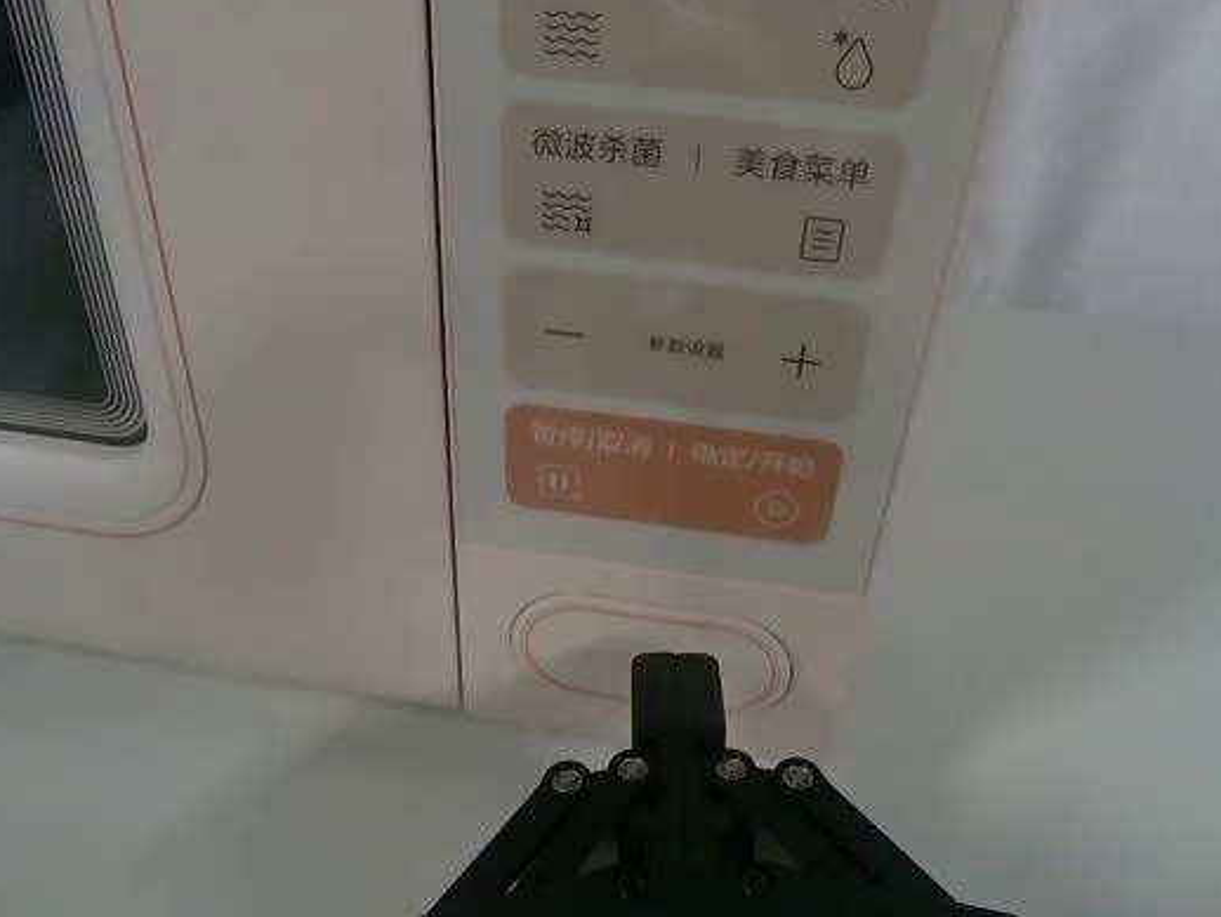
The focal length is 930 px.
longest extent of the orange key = 59 millimeters
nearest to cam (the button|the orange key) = the orange key
